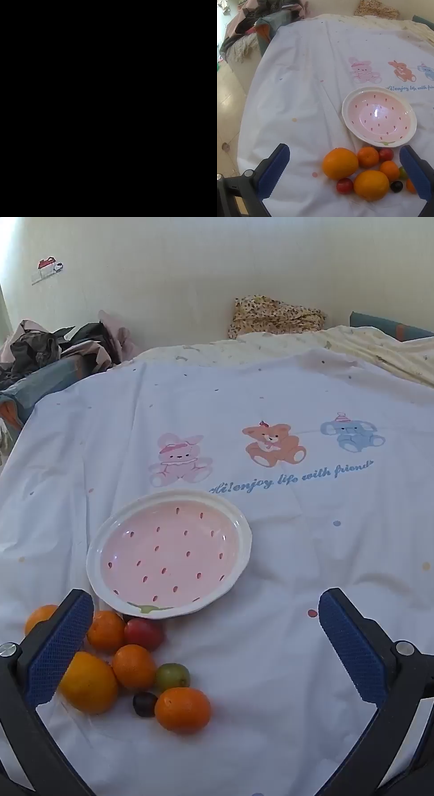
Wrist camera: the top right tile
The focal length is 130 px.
**Question:** How far away does the spot at pixel (251, 28) sit from the point where this was shot (inches)?
**Answer:** around 23 inches

**Question:** How far away does the pink strawberry-pattern bowl near (379, 116) sit from the point where this was shot (inches)?
**Answer:** around 13 inches

**Question:** How far away does the spot at pixel (428, 146) sit from the point where this was shot (inches)?
**Answer:** around 9 inches

